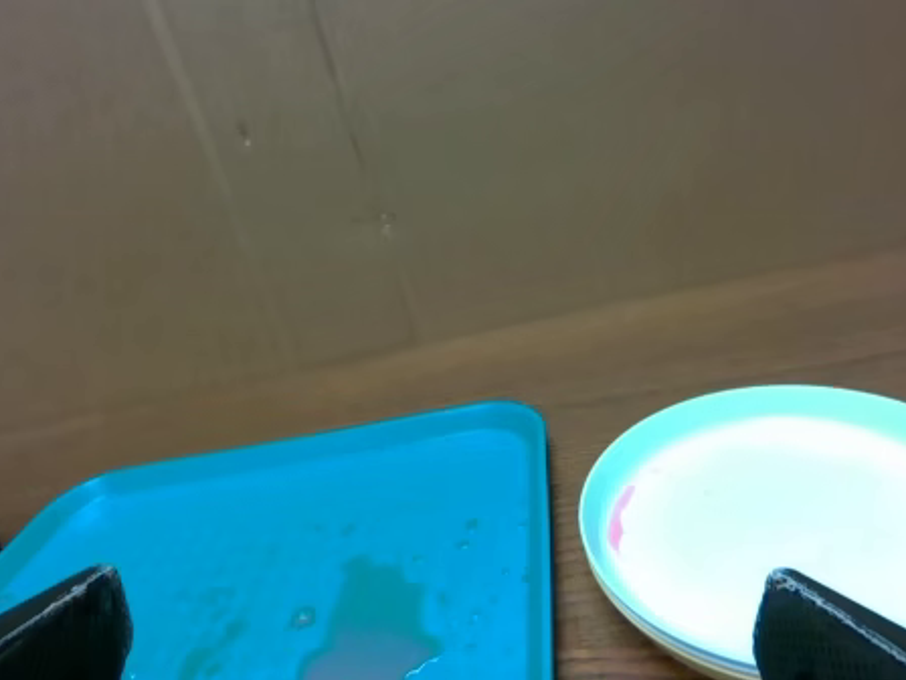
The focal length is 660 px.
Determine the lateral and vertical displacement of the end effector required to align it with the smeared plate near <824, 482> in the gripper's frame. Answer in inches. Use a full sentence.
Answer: The gripper should go 7.6 inches to the right and 4.7 inches down.
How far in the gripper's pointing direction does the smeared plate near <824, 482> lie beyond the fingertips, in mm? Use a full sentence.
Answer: The smeared plate near <824, 482> lies ahead of the gripper tips, along the gripper axis, by 203 millimetres.
